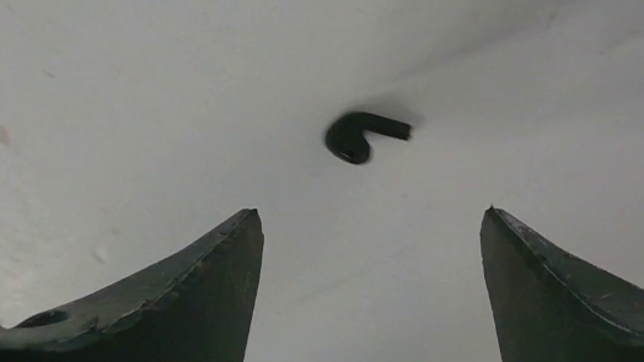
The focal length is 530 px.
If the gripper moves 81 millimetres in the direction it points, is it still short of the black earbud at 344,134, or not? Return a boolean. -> False
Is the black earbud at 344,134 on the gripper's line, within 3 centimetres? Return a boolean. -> True
